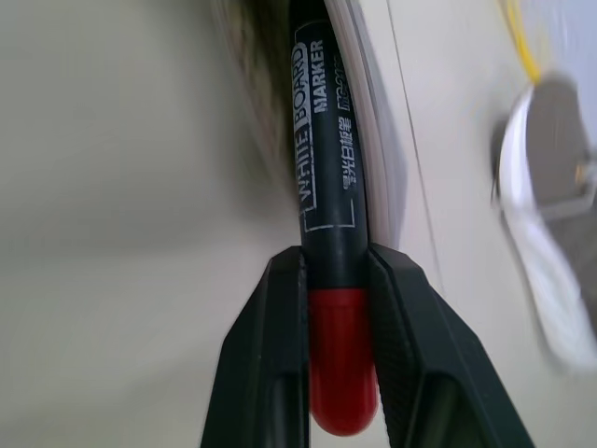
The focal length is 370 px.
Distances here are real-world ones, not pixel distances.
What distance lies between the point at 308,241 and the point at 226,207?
0.190 ft

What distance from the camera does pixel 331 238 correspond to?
89 mm

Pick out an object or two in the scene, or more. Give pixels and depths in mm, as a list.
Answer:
- red marker (328,187): 92 mm

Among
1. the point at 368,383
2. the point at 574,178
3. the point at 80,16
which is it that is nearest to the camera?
the point at 368,383

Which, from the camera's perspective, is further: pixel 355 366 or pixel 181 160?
pixel 181 160

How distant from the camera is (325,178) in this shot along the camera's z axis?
92mm

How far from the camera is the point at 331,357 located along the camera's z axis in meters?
0.084

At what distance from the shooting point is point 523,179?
309 mm

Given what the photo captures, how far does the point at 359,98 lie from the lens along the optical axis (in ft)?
0.304

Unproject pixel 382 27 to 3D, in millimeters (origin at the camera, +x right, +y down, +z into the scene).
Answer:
(61, -135, 251)

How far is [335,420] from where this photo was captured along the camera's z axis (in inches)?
3.35

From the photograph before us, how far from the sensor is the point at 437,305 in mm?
68

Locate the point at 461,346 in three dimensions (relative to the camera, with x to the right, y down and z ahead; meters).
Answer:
(0.028, 0.021, 0.062)

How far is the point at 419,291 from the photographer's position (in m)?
0.071

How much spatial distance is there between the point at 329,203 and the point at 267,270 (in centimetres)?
2.3

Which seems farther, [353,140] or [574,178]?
[574,178]

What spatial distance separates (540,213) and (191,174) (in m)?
0.308

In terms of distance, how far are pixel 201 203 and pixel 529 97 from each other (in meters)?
0.308
